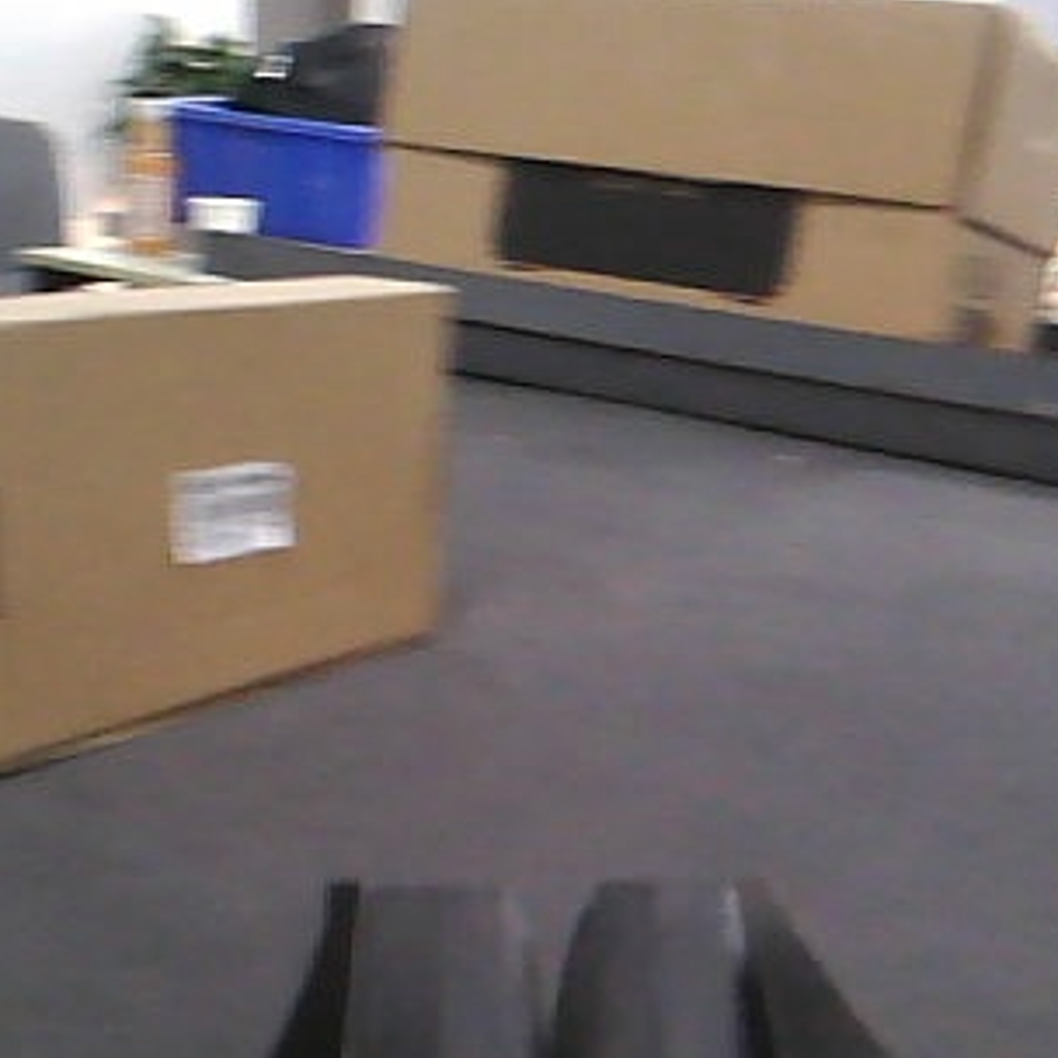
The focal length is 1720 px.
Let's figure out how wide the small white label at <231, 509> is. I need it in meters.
0.032 m, roughly.
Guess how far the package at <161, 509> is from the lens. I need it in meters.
I'd say 0.586 m.
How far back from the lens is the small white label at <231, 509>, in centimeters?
The small white label at <231, 509> sits about 61.0 cm away.
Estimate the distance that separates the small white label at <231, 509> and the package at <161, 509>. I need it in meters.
It's about 0.031 m.
